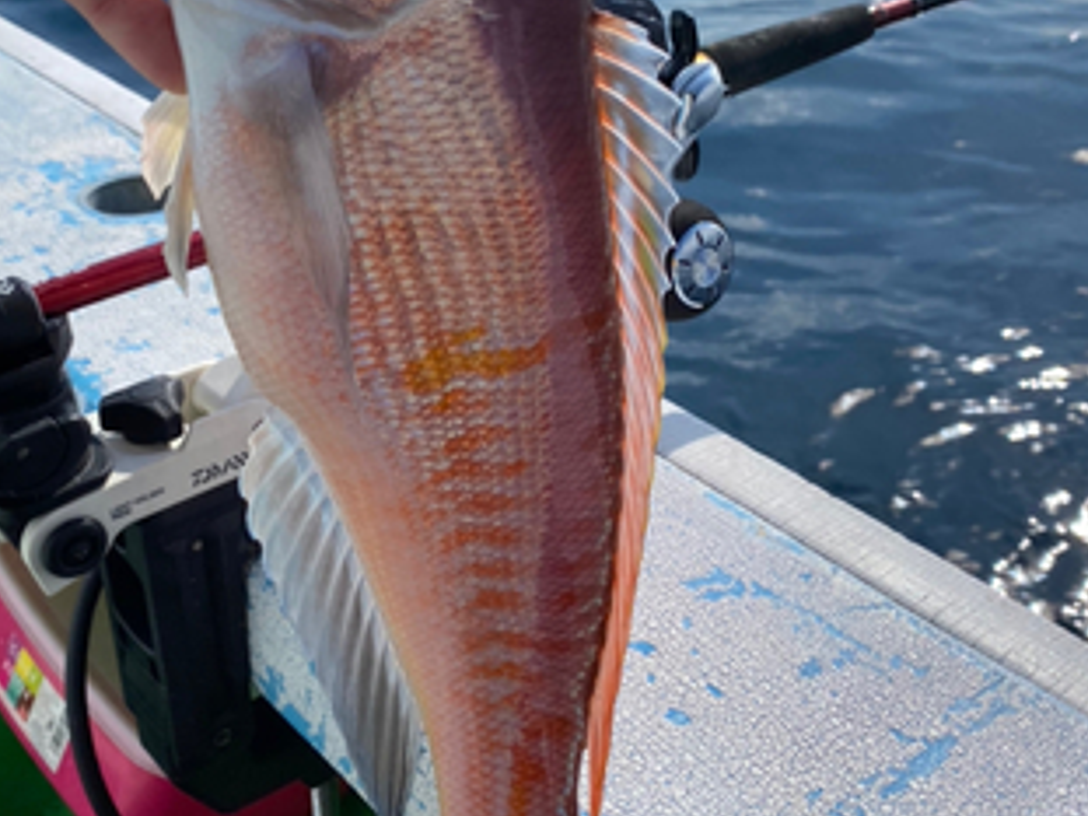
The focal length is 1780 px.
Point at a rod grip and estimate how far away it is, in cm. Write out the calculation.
Position in the image: (788, 47)
Edges: (718, 68), (872, 19)
Apparent size = sqrt((872 - 718)^2 + (68 - 19)^2) = 162 px
Real size: about 7.1 cm
Depth = focal length * real size / apparent size = 1780 * 7.1 / 162 = 78.0 cm
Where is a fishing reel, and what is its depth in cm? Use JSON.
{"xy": [694, 113], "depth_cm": 59.2}
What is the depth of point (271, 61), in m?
0.34
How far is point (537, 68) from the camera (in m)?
0.34
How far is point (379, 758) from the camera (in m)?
0.38
